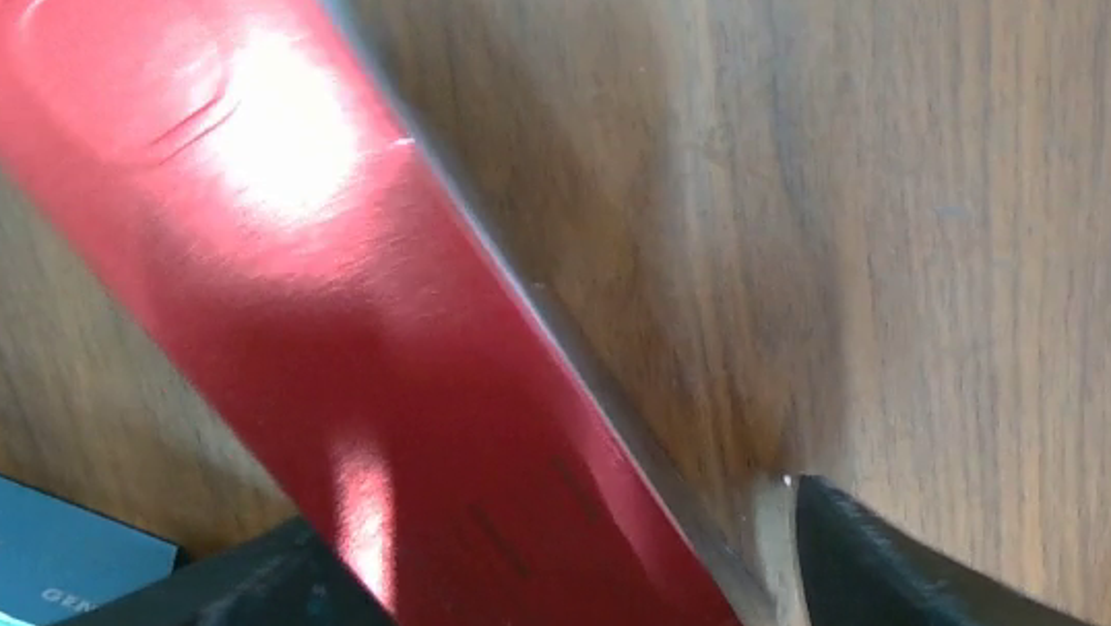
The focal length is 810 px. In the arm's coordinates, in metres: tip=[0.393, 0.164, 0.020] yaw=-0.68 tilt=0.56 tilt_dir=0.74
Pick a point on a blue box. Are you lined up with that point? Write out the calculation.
Blue box: pixel (48, 560)
Spot straight below the gripper: (598, 495)
Offset right in the picture ~ -0.091 m
Offset up in the picture ~ -0.004 m
Picture right, in the arm's axes = (cos(yaw), sin(yaw)) = (cos(-0.68), sin(-0.68)) = (0.778, -0.629)
Picture up, in the arm's axes = (-sin(yaw), cos(yaw)) = (0.629, 0.778)
Move = offset right * picture right + offset up * picture up = -0.091 * (0.778, -0.629) + (-0.004) * (0.629, 0.778) = (-0.073, 0.054) m
Target = tip + move = (0.393, 0.164) + (-0.073, 0.054) = (0.320, 0.218) m
Length of the move = sqrt((-0.073)**2 + 0.054**2) = 0.091 m
Lined up (within 0.02 m)? 0.091 >= 0.02, so no
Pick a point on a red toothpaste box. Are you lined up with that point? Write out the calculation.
Red toothpaste box: pixel (172, 91)
Spot straight below the gripper: (598, 495)
Offset right in the picture ~ -0.046 m
Offset up in the picture ~ 0.068 m
Picture right, in the arm's axes = (cos(yaw), sin(yaw)) = (cos(-0.68), sin(-0.68)) = (0.778, -0.629)
Picture up, in the arm's axes = (-sin(yaw), cos(yaw)) = (0.629, 0.778)
Move = offset right * picture right + offset up * picture up = -0.046 * (0.778, -0.629) + 0.068 * (0.629, 0.778) = (0.007, 0.082) m
Target = tip + move = (0.393, 0.164) + (0.007, 0.082) = (0.400, 0.246) m
Length of the move = sqrt(0.007**2 + 0.082**2) = 0.082 m
Lined up (within 0.02 m)? 0.082 >= 0.02, so no
